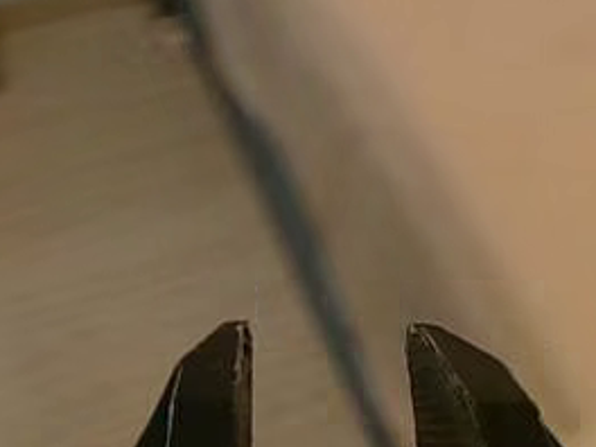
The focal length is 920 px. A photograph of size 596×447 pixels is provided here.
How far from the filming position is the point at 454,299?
1.810 ft

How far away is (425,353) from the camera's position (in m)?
0.106

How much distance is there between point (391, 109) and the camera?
0.663 m

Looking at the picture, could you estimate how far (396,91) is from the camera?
679mm

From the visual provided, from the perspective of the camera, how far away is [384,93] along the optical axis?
67.9 centimetres

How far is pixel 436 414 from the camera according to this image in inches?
3.87

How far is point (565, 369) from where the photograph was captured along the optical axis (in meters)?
0.499
